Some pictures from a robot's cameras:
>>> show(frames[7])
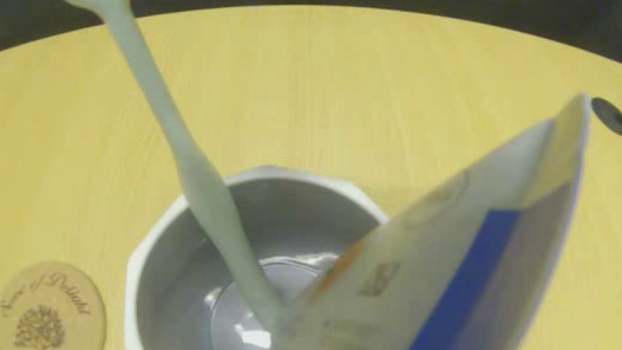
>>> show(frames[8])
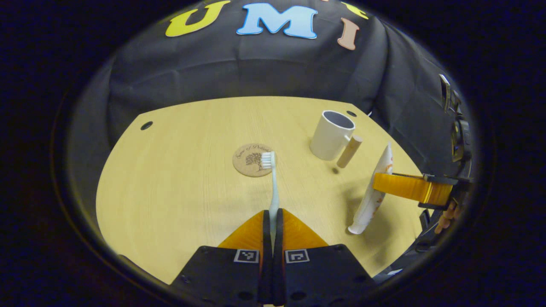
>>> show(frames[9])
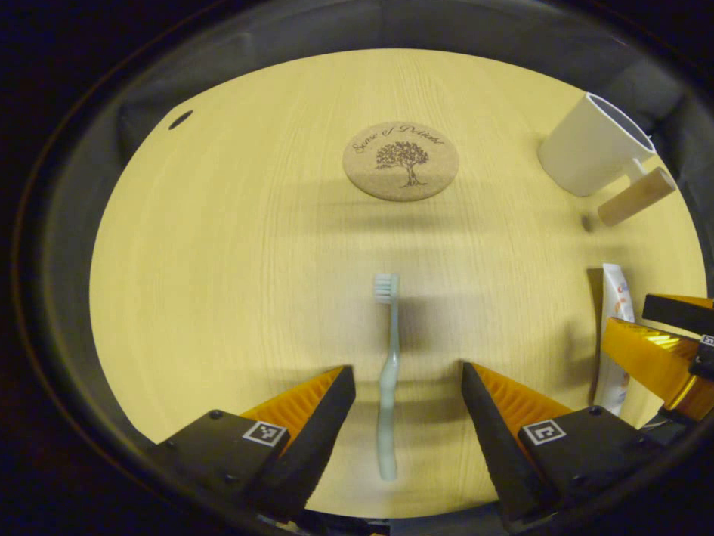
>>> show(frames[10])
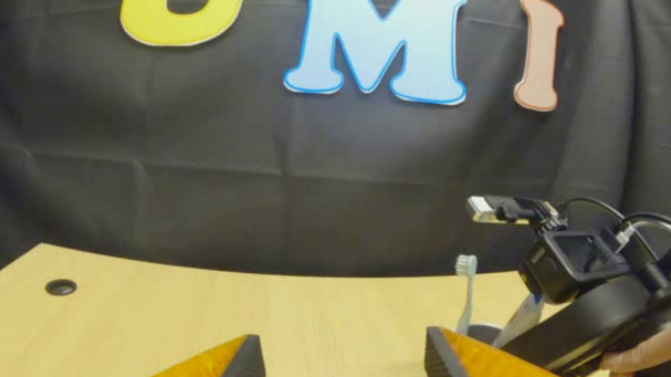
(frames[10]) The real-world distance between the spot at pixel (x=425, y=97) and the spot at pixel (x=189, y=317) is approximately 26.7 inches.
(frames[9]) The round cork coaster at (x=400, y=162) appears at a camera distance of 7.1 inches.
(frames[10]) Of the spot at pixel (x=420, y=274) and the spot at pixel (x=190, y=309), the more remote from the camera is the spot at pixel (x=420, y=274).
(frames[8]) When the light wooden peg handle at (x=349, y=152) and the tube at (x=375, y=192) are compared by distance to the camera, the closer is the tube.
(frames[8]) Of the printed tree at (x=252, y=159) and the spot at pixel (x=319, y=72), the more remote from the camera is the spot at pixel (x=319, y=72).
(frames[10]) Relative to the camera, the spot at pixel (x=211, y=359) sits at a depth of 4.5 inches.
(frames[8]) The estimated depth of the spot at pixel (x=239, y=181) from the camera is 10.4 inches.
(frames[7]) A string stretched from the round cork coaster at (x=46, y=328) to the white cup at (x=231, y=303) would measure 5.3 inches.
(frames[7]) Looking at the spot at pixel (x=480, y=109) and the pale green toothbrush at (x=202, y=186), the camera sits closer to the pale green toothbrush at (x=202, y=186).
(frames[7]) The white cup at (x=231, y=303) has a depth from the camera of 5.8 inches.
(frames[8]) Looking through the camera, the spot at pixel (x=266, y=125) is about 16.3 inches away.
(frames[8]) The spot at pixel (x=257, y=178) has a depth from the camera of 10.8 inches.
